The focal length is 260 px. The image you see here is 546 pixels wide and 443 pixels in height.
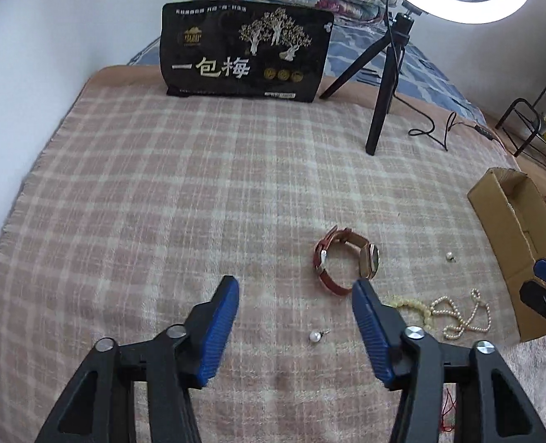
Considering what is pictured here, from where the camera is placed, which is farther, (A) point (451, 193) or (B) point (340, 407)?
(A) point (451, 193)

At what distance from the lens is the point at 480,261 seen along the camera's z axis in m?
0.25

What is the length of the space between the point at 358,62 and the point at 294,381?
0.39m

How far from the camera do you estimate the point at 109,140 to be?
0.27m

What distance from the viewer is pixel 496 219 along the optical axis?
249mm

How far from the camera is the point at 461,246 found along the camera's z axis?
0.25m

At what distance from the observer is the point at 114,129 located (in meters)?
0.28

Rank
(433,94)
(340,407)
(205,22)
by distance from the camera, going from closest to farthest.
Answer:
(340,407), (205,22), (433,94)

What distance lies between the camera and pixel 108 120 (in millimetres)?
288

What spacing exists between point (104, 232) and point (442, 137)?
0.53 meters

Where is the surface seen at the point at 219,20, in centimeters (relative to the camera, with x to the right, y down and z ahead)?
(-7.6, -26.3, 25.2)

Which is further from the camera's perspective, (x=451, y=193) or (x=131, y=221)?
(x=451, y=193)

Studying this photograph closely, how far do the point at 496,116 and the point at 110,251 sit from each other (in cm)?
256.0

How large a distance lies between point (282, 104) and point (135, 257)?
28.6 centimetres

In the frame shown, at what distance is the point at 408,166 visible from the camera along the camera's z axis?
0.32 m

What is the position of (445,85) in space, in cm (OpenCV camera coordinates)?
(58.9, -47.4, 63.9)

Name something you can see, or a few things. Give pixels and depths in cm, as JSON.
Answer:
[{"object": "single pearl earring", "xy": [314, 335], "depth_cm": 18.6}, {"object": "red-strapped watch", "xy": [344, 261], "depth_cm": 23.0}]

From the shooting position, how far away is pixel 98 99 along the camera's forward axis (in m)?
0.31
